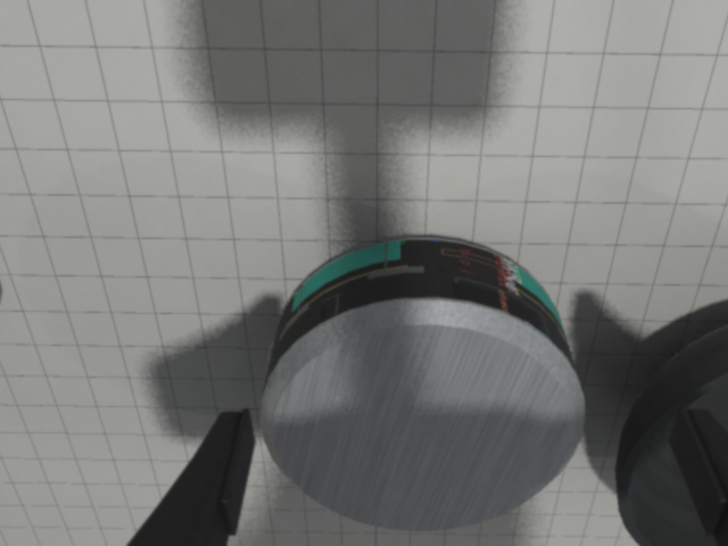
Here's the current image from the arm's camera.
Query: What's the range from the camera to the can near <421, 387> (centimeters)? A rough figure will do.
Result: ~17 centimeters
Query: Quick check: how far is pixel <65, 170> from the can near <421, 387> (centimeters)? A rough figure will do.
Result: ~10 centimeters
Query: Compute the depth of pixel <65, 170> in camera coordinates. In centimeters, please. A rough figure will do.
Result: ~18 centimeters
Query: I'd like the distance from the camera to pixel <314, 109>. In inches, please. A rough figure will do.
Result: ~7 inches
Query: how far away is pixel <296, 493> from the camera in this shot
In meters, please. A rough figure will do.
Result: ~0.25 meters
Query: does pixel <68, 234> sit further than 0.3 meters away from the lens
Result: no
